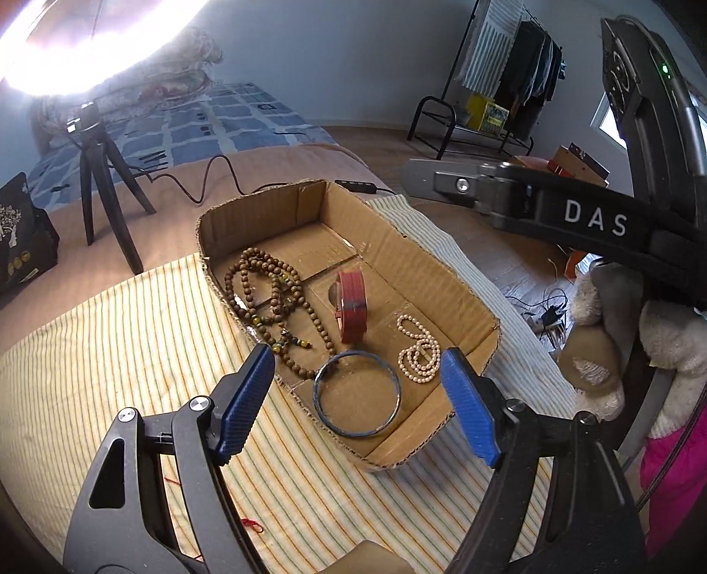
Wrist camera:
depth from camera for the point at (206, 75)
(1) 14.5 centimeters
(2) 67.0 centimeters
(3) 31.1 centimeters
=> (2)
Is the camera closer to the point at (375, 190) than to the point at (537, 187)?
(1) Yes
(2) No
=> (2)
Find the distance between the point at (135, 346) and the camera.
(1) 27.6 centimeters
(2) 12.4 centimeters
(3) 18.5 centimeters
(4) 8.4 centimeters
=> (3)
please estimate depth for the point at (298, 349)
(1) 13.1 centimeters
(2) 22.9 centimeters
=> (2)
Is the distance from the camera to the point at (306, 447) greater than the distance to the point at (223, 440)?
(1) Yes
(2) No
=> (1)
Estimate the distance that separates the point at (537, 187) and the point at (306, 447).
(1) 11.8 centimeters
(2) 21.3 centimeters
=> (2)
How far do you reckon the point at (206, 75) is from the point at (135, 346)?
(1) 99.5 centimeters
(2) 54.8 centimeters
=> (1)
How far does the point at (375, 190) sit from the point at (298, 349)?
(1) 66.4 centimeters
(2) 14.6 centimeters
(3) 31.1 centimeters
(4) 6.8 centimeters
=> (3)
